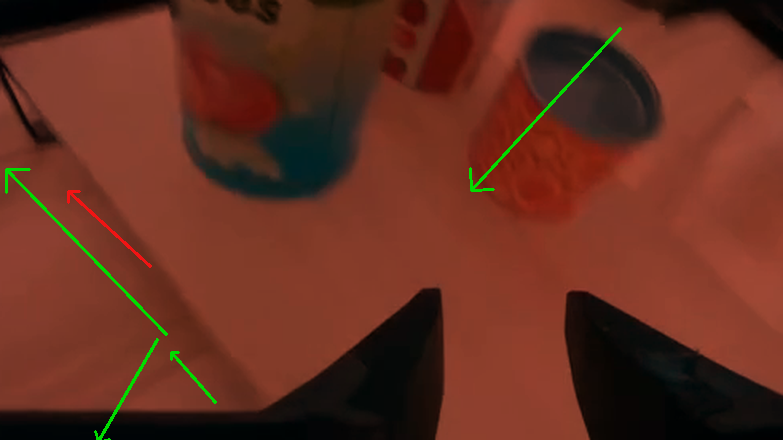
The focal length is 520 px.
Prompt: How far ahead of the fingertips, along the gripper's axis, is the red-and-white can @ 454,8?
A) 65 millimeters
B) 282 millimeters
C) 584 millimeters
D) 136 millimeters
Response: D)

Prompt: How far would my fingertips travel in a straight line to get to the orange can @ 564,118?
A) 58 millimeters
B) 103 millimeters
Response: B)

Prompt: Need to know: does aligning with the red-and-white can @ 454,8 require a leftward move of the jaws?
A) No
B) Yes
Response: B)

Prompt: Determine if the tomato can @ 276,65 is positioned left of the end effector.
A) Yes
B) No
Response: A)

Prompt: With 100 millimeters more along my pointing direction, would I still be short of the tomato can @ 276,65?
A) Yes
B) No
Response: B)

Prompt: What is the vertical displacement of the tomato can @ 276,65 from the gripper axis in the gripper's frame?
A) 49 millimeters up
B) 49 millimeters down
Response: A)

